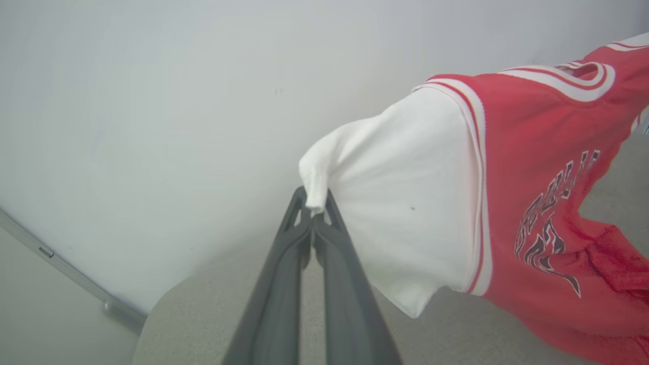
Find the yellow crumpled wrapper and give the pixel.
yellow crumpled wrapper not found

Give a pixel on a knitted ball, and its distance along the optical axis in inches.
no knitted ball in view

